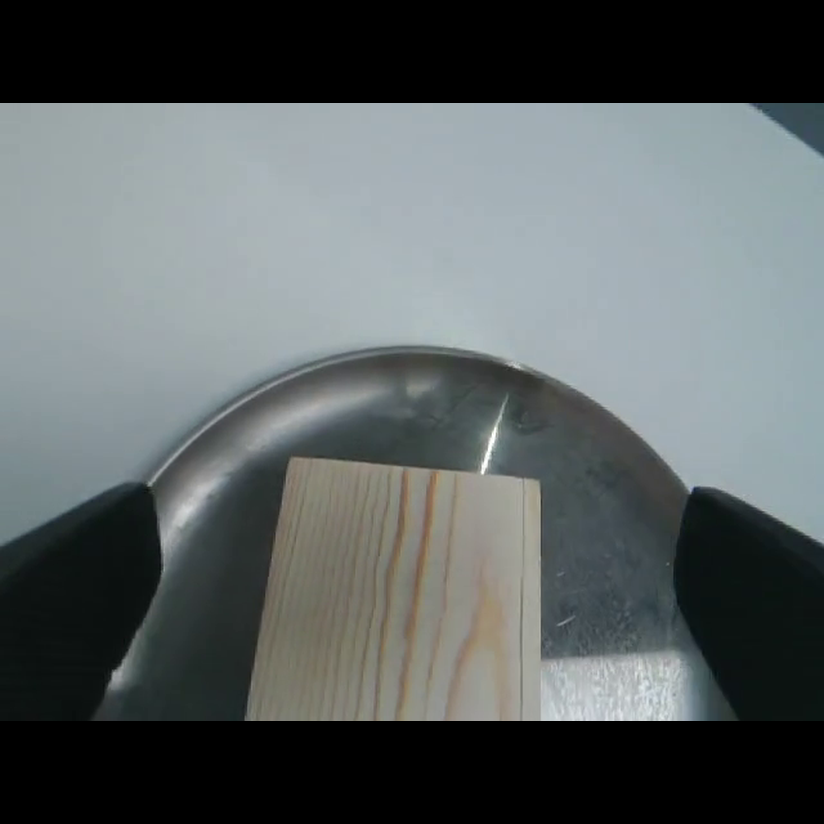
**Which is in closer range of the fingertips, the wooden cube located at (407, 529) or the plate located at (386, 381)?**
The wooden cube.

